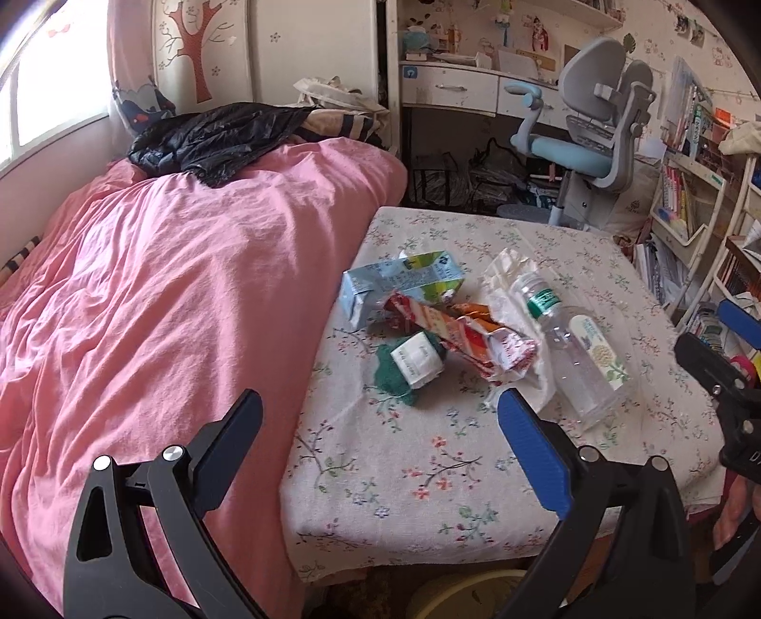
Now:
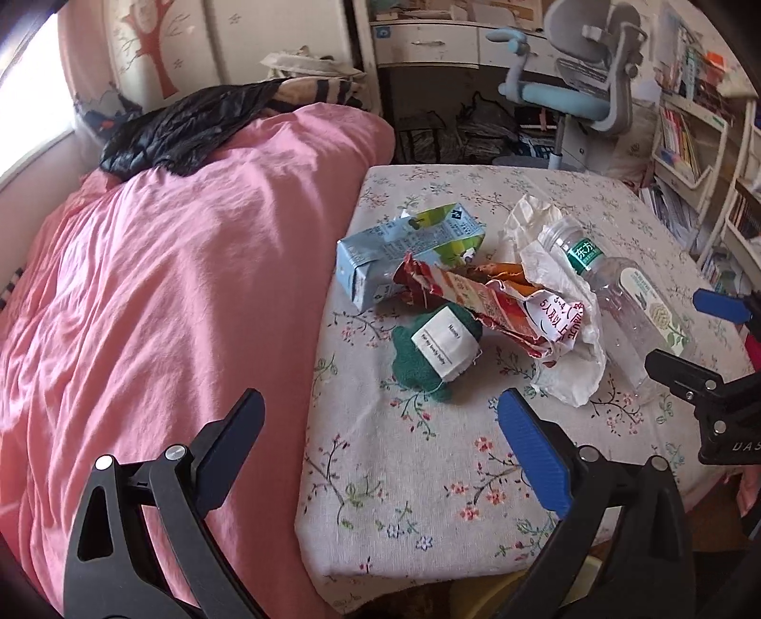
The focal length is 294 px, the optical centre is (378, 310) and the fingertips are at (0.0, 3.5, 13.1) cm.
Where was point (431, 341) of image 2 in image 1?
[405, 357]
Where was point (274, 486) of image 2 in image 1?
[269, 453]
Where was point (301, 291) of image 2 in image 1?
[310, 307]
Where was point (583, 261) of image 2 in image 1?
[542, 307]
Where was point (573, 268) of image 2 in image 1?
[530, 312]
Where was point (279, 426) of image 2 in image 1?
[281, 408]
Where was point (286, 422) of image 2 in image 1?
[286, 406]
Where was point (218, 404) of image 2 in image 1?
[235, 382]
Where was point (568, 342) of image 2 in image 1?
[520, 371]
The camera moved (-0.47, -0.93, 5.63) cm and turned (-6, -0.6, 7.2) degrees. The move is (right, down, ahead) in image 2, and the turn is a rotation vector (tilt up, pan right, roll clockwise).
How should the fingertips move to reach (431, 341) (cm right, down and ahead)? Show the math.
In image 1: (405, 357)
Lens distortion: small
Without the rotation = (405, 357) rotated by (6, 0.6, -7.2) degrees = (412, 322)
Disparity in x = 412 − 431 = -19 px
Pixels from centre = 412 − 378 = 34 px
Depth = (focal length × move right − pixels from centre × move ahead) ÷ disparity = (294 × (-0.47) − 34 × 5.63) ÷ (-19) = (-138.18 − 191.42) ÷ (-19) = -329.6 ÷ (-19) = 17.3 cm
Right of the camera = (x − centre x) × depth ÷ focal length = (431 − 378) × 17.3 ÷ 294 = 3.1 cm
Down from the camera = (y − centre y) × depth ÷ focal length = (341 − 310) × 17.3 ÷ 294 = 1.8 cm
Offset = (right, down, depth) − fingertips = (3.1, 1.8, 17.3) − (0.0, 3.5, 13.1) = (3.1, -1.7, 4.2) cm
Between the fingers? no
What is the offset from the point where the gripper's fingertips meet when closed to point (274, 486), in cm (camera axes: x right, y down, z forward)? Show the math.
In image 1: (269, 453)
Lens distortion: too large to triangulate
Depth ≈ 14.2 cm
Right of the camera ≈ -6.1 cm
Down from the camera ≈ 10.4 cm
Offset = (right, down, depth) − fingertips = (-6.1, 10.4, 14.2) − (0.0, 3.5, 13.1) = (-6.1, 6.9, 1.1) cm
Between the fingers? no
